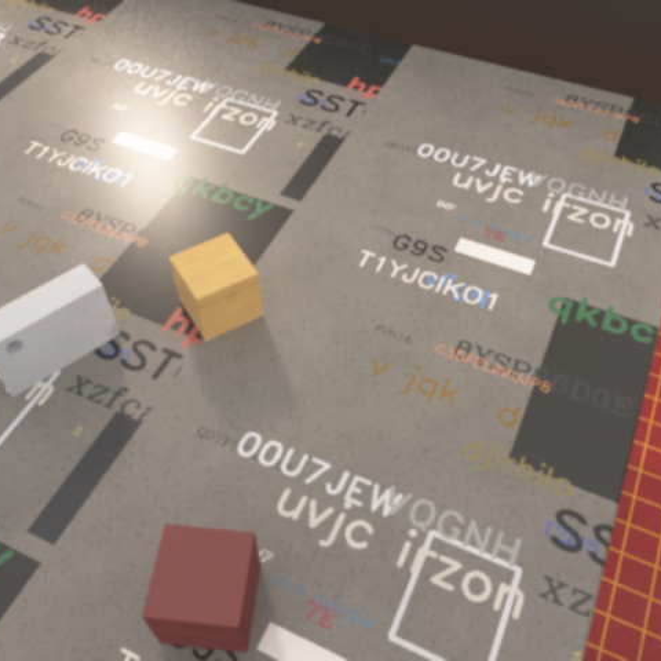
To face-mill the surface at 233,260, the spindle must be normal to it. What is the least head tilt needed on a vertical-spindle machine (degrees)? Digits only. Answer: 0
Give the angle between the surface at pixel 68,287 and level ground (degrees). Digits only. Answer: 0
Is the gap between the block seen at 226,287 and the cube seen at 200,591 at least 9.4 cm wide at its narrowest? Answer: yes
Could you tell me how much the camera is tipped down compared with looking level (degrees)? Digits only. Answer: 52
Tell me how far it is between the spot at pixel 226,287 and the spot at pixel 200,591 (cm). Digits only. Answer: 21.1
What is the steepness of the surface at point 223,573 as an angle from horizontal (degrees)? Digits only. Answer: 0
